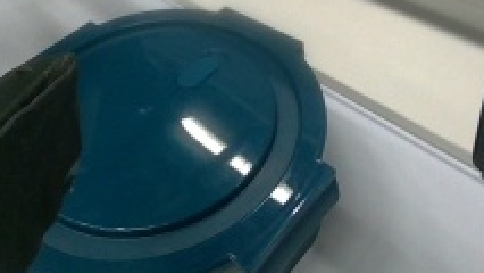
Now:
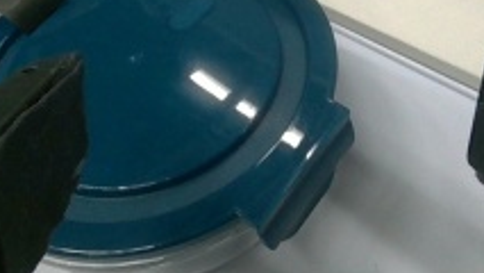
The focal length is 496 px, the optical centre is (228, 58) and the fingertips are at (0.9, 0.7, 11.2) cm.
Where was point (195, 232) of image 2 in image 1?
out of view
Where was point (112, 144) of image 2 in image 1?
[114, 188]
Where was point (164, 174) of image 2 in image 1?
[161, 219]
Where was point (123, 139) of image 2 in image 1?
[130, 186]
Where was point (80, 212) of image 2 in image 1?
[78, 248]
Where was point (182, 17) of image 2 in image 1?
[189, 76]
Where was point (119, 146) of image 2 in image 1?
[120, 191]
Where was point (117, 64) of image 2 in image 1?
[125, 115]
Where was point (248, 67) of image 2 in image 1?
[246, 125]
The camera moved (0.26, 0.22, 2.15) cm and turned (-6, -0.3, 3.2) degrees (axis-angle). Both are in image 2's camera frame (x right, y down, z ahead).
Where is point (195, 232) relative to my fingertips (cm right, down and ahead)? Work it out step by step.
Match in image 1: out of view, so can't triangulate
Estimated depth ≈ 14.1 cm
Right of the camera = (x - centre x) * depth / focal length = (195 - 228) * 14.1 / 496 = -0.9 cm
Down from the camera = (y - centre y) * depth / focal length = (232 - 58) * 14.1 / 496 = 4.9 cm
From the fingertips = (right, down, depth) - fingertips = (-0.9, 4.9, 14.1) - (0.9, 0.7, 11.2) = (-1.8, 4.2, 2.9) cm
Between the fingers? no
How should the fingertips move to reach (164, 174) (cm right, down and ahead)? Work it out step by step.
Match in image 1: (161, 219)
Lens distortion: small
Without the rotation = (161, 219) rotated by (6, 0.3, -3.2) degrees = (173, 166)
Disparity in x = 173 - 164 = 9 px, too small to triangulate
Estimated depth ≈ 15.2 cm
Right of the camera = (x - centre x) * depth / focal length = (164 - 228) * 15.2 / 496 = -2.0 cm
Down from the camera = (y - centre y) * depth / focal length = (174 - 58) * 15.2 / 496 = 3.6 cm
From the fingertips = (right, down, depth) - fingertips = (-2.0, 3.6, 15.2) - (0.9, 0.7, 11.2) = (-2.9, 2.9, 4.0) cm
Between the fingers? no
